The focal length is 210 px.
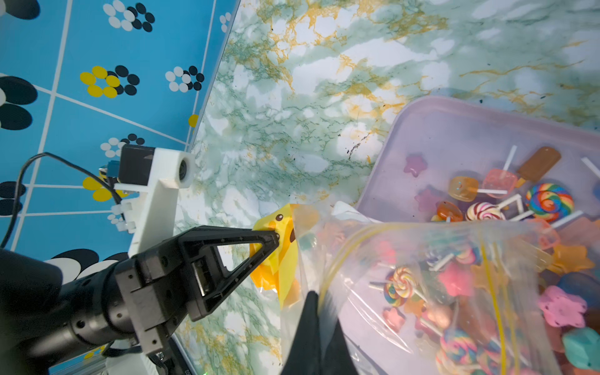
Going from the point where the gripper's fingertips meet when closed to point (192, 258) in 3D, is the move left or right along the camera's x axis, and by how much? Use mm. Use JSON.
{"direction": "left", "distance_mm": 101}

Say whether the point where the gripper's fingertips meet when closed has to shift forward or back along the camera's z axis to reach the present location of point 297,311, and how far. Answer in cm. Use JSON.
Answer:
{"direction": "forward", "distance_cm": 8.3}

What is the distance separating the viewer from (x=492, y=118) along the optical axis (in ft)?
0.611

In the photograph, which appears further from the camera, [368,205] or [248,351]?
[248,351]

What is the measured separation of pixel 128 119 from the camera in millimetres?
389

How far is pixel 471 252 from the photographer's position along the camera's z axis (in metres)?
0.165

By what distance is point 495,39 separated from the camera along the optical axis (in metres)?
0.194

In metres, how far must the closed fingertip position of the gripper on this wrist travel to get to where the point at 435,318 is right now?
0.140

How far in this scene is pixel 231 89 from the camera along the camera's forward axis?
1.229ft

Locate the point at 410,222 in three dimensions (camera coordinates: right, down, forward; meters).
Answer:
(0.101, 0.037, 0.214)

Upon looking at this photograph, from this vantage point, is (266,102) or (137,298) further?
(266,102)

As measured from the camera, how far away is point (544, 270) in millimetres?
154

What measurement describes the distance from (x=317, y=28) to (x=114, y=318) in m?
0.367

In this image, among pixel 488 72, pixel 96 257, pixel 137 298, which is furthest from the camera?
pixel 96 257

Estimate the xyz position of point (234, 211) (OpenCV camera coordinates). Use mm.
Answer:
(-127, 43, 348)

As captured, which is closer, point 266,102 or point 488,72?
point 488,72

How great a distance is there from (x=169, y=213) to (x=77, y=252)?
0.423 m

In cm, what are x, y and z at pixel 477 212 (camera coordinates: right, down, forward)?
(14.2, 2.3, 18.0)

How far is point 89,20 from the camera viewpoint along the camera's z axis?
307 millimetres

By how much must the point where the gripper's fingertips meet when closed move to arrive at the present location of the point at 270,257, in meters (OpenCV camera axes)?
(-0.041, 0.018, 0.110)

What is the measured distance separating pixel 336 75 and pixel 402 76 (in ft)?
0.267

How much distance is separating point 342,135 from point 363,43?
10.7cm

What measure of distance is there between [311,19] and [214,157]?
26.3 centimetres

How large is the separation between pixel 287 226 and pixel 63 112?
1.350 feet

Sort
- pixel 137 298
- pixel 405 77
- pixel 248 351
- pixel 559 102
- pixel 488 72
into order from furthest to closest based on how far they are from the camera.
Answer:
pixel 248 351 → pixel 405 77 → pixel 488 72 → pixel 559 102 → pixel 137 298

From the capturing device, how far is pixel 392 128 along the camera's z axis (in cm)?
22.4

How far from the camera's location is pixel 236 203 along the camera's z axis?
1.139 ft
